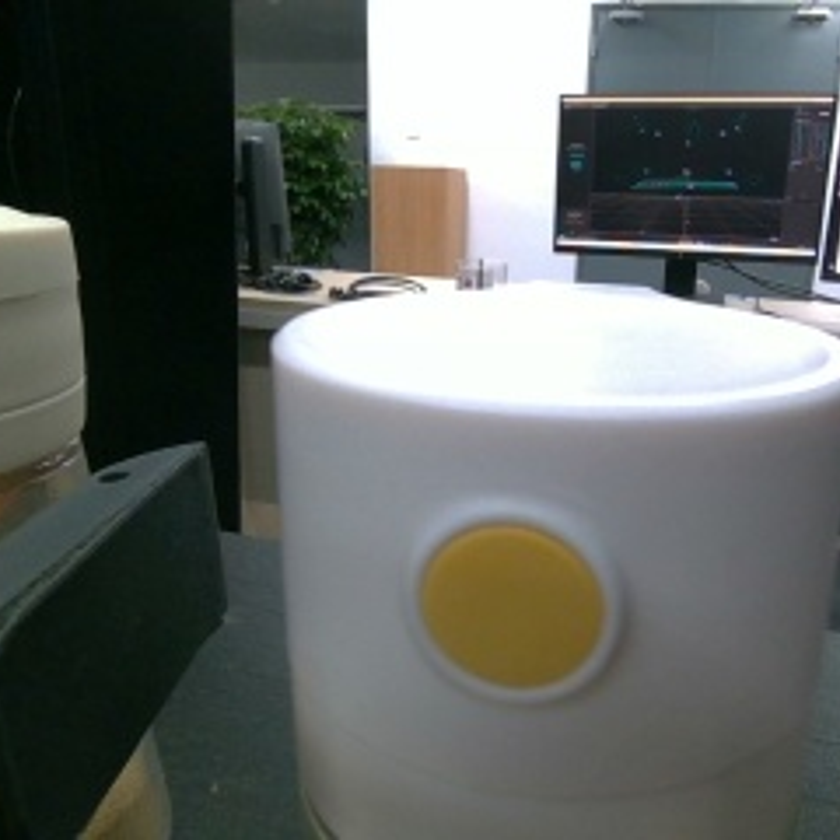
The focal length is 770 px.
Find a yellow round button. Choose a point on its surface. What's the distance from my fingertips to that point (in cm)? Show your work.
Where the fingertips would meet: pixel (580, 464), depth ≈ 11.2 cm
Yellow round button: pixel (512, 610), depth ≈ 6.0 cm
Forward = object depth − fingertip depth = 6.0 − 11.2 = -5.2 cm
Right of the fingertips ≈ -0.9 cm
Down from the fingertips ≈ 0.8 cm
Straight-line distance = √(forward² + right² + down²) = √((-5.2)² + (-0.9)² + 0.8²) = 5.3 cm
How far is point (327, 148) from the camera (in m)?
3.833
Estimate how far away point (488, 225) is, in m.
3.959
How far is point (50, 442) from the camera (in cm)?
13.2
